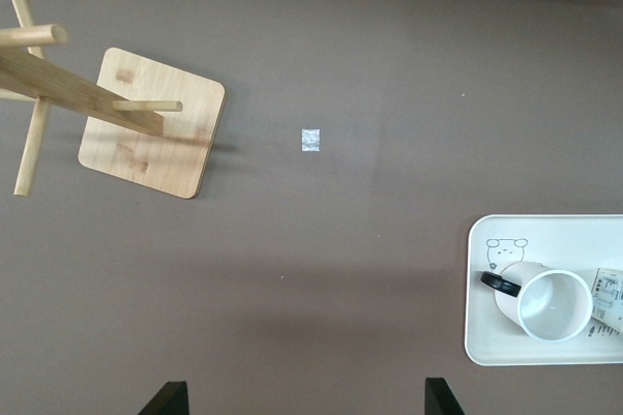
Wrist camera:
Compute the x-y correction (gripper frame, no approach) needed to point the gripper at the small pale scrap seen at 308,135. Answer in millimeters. left: 25, up: 167
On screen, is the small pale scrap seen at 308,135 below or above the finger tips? above
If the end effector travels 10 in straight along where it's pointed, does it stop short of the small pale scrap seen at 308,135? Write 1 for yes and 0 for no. 1
